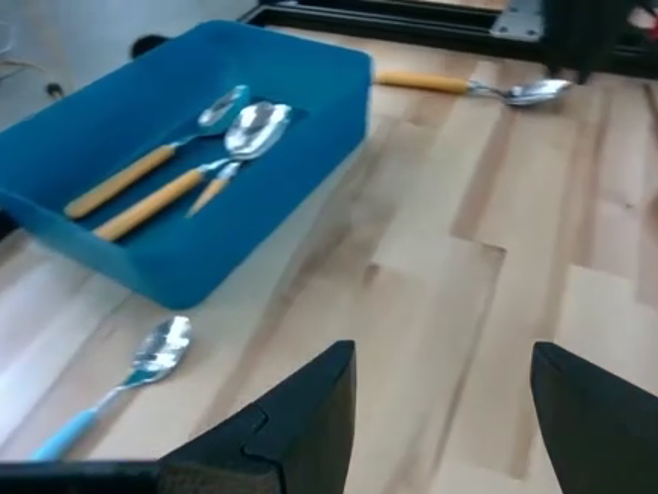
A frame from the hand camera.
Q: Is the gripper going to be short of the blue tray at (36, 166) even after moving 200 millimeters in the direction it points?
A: yes
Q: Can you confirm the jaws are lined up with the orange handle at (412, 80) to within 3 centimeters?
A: no
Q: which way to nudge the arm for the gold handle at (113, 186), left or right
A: left
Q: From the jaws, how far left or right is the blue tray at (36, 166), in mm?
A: 283 millimeters left
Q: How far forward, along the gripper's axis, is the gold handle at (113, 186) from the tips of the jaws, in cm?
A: 29.3 centimeters
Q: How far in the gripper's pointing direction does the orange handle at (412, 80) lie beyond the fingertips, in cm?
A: 42.9 centimeters
